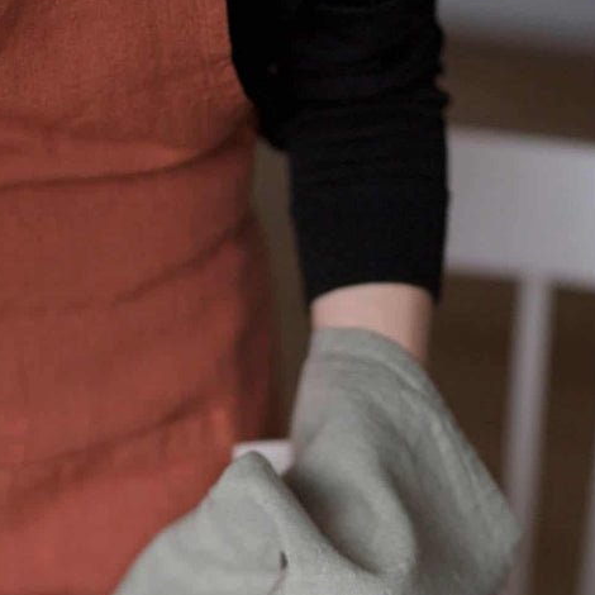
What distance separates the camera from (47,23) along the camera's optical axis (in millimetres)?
717

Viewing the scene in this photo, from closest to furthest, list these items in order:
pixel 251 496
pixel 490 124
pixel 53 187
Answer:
pixel 251 496
pixel 53 187
pixel 490 124

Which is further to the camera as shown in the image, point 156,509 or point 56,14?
point 156,509

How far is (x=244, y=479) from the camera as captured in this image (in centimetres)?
64

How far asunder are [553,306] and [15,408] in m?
1.91

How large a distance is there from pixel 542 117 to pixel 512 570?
260 cm

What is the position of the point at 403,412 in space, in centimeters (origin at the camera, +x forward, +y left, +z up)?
(73, -5, -6)

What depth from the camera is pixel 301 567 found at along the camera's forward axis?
2.02 ft

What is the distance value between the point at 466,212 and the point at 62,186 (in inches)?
16.0

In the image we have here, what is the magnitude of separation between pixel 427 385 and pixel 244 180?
0.67 feet

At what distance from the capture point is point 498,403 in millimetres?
2324

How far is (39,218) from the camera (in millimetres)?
776

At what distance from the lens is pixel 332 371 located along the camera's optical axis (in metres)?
0.75

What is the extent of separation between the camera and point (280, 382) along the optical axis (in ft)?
3.35

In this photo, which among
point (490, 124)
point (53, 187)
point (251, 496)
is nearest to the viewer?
point (251, 496)

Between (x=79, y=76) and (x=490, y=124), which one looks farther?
(x=490, y=124)

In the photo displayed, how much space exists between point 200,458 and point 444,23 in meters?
2.99

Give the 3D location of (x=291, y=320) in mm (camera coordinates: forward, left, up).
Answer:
(2408, 10, -39)

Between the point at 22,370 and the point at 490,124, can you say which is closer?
the point at 22,370

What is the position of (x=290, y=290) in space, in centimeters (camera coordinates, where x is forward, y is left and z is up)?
(248, 1, 1)

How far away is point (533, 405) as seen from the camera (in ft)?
3.77

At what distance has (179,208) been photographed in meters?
0.82

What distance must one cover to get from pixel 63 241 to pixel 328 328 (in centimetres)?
15
